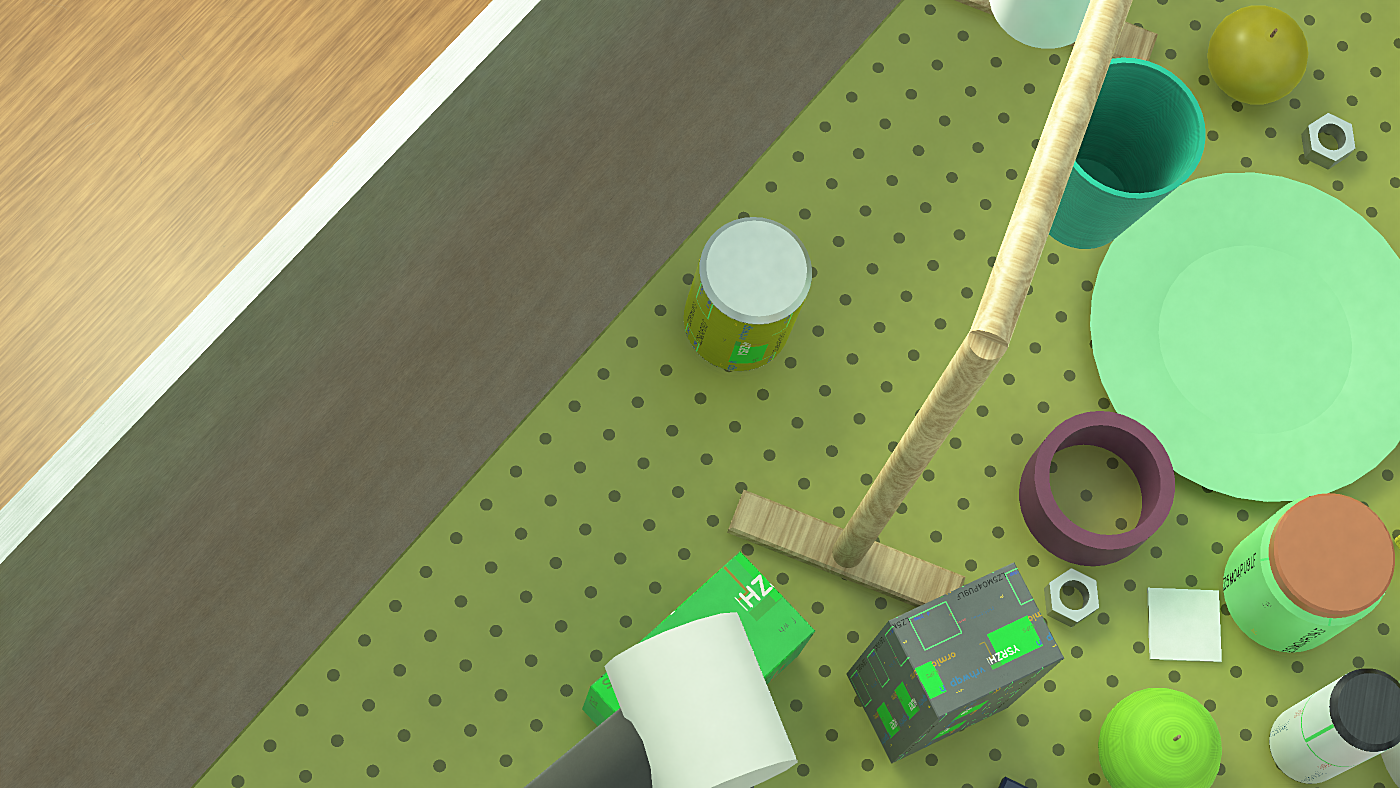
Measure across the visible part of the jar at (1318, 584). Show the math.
Physical size ≈ 8.5 cm
Edge pixels: (1267, 520), (1350, 624)
Size in the image = √((1350 - 1267)² + (624 - 520)²) = 133 px
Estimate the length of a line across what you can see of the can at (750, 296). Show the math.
Physical size ≈ 7.2 cm
Edge pixels: (695, 272), (797, 316)
Size in the image = √((797 - 695)² + (316 - 272)²) = 111 px
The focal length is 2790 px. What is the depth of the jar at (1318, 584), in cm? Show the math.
Distance = focal length · physical size / size in the image = 2790 · 8.5 / 133 = 178.3 cm
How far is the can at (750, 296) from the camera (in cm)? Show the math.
Distance = focal length · physical size / size in the image = 2790 · 7.2 / 111 = 181.0 cm
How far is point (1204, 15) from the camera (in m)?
2.026
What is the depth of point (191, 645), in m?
2.016
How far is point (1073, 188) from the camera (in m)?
1.534
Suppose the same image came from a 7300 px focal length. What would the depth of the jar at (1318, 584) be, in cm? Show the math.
Distance = focal length · physical size / size in the image = 7300 · 8.5 / 133 = 466.5 cm
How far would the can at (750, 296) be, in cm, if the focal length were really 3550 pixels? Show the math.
Distance = focal length · physical size / size in the image = 3550 · 7.2 / 111 = 230.3 cm
